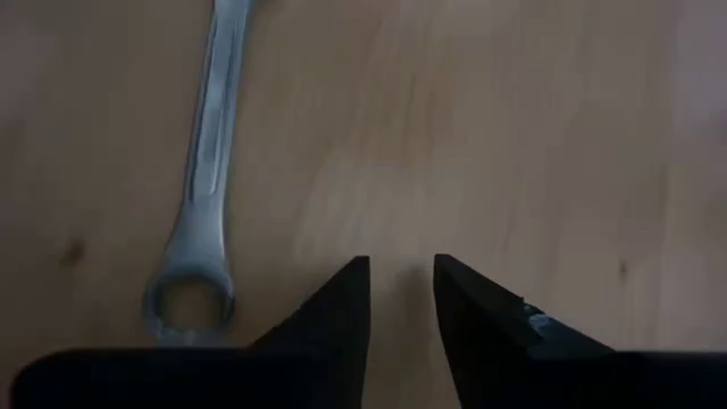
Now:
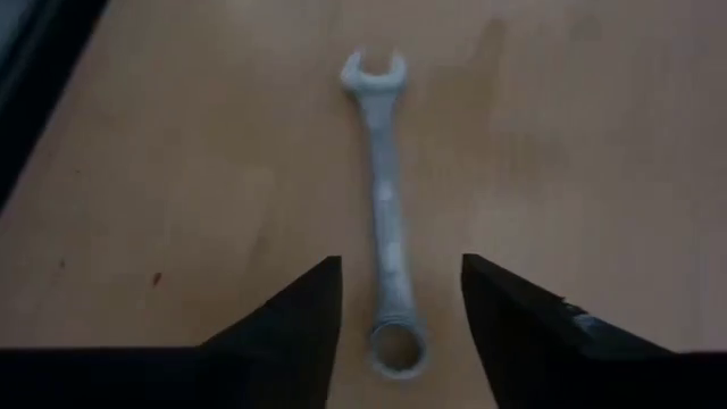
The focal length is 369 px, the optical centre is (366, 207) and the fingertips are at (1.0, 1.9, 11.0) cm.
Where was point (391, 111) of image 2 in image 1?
[249, 7]
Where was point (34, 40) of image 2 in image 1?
out of view
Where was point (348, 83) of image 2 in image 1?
out of view
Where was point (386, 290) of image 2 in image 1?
[193, 224]
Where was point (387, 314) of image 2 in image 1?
[186, 259]
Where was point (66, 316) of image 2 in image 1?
out of view
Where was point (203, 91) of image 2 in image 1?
out of view
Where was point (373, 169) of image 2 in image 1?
[208, 64]
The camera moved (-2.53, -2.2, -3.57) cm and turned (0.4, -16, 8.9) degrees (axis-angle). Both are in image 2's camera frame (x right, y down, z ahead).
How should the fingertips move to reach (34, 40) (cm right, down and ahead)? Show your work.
In image 1: out of view, so can't triangulate
Depth ~ 18.2 cm
Right of the camera ~ -16.5 cm
Down from the camera ~ -8.4 cm
From the fingertips = (right, down, depth) - fingertips = (-16.5, -8.4, 18.2) - (1.0, 1.9, 11.0) = (-17.5, -10.3, 7.2) cm
Would the fingertips close on that exact spot? no
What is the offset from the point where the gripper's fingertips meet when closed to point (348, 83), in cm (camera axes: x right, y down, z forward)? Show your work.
In image 1: out of view, so can't triangulate
Depth ~ 17.2 cm
Right of the camera = (x - centre x) * depth / focal length = (348 - 366) * 17.2 / 369 = -0.8 cm
Down from the camera = (y - centre y) * depth / focal length = (83 - 207) * 17.2 / 369 = -5.8 cm
From the fingertips = (right, down, depth) - fingertips = (-0.8, -5.8, 17.2) - (1.0, 1.9, 11.0) = (-1.8, -7.7, 6.2) cm
Would the fingertips close on that exact spot? no
